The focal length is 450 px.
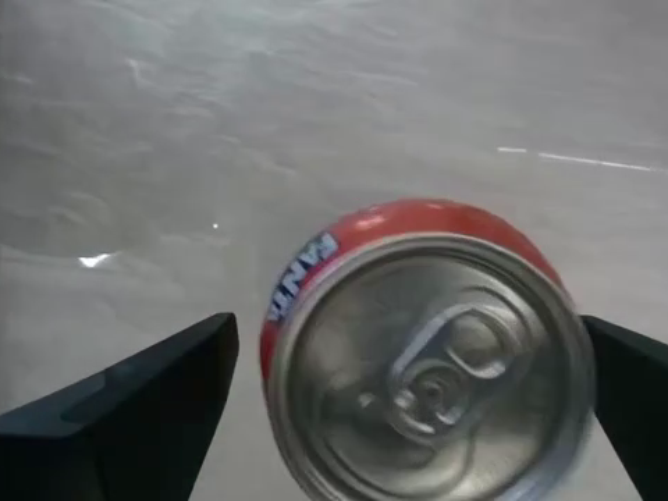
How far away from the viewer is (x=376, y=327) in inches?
3.98

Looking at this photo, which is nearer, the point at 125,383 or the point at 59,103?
the point at 125,383

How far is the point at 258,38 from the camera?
22.6 centimetres

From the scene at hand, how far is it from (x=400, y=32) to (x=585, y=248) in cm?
13.4

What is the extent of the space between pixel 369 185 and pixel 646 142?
0.125 m

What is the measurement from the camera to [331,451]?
0.103 m

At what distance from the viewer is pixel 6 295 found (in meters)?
0.258

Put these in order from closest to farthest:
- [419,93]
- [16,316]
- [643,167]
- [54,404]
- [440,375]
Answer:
[54,404]
[440,375]
[643,167]
[419,93]
[16,316]

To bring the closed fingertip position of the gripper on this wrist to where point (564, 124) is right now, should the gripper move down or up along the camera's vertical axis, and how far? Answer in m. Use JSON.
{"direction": "up", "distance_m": 0.075}

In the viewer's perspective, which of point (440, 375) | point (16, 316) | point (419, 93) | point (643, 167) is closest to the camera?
point (440, 375)

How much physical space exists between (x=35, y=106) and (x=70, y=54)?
0.106ft

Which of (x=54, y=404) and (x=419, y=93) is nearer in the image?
(x=54, y=404)

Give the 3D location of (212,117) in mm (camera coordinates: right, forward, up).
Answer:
(-61, 234, 67)

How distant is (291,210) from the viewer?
236mm

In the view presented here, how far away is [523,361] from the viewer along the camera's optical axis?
0.326 ft

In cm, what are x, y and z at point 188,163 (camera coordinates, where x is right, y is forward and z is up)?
(-7.4, 23.8, 4.5)

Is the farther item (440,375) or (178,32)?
(178,32)

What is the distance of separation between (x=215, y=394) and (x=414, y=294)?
0.155ft

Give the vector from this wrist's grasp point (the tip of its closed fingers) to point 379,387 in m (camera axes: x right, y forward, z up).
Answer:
(-0.007, -0.007, -0.011)

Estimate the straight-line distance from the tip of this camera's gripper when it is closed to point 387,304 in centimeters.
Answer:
1.2

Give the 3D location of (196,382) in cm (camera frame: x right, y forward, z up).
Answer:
(-2.5, 8.6, -2.5)

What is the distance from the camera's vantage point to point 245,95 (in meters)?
0.230

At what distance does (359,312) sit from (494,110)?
15.2cm

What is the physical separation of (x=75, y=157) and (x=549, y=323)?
0.242 metres

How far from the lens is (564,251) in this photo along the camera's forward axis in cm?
19.2

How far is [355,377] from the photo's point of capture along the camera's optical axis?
0.102 meters

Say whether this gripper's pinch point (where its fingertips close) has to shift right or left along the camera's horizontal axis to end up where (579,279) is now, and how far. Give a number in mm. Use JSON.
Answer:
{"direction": "right", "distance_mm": 92}
